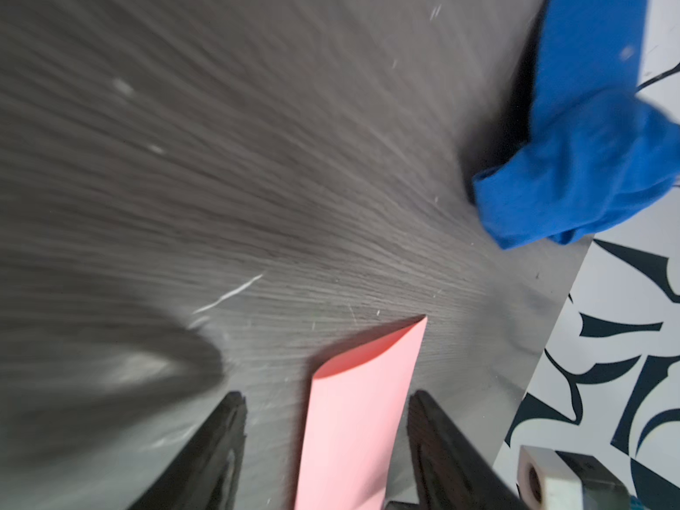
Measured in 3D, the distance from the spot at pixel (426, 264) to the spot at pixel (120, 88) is 15.3 centimeters.
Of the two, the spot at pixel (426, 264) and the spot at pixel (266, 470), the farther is the spot at pixel (426, 264).
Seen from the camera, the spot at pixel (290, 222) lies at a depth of 9.9 centimeters.
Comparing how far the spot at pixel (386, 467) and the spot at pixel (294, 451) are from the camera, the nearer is the spot at pixel (294, 451).
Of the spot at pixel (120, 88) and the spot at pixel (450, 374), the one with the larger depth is the spot at pixel (450, 374).
